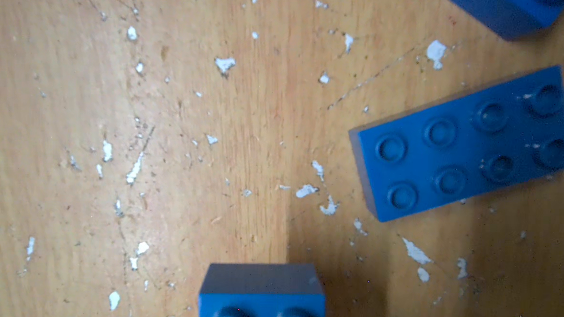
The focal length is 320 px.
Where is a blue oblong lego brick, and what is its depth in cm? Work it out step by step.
Pixel: (501, 130)
Endpoints: (452, 98), (480, 194)
Size in pixels = √((480 - 452)² + (194 - 98)²) = 100 px
True size ≈ 3.1 cm
Distance from the camera = focal length · true size / size in pixels = 320 · 3.1 / 100 = 9.9 cm
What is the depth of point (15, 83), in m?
0.14
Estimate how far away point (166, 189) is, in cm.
14.0
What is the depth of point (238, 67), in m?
0.13
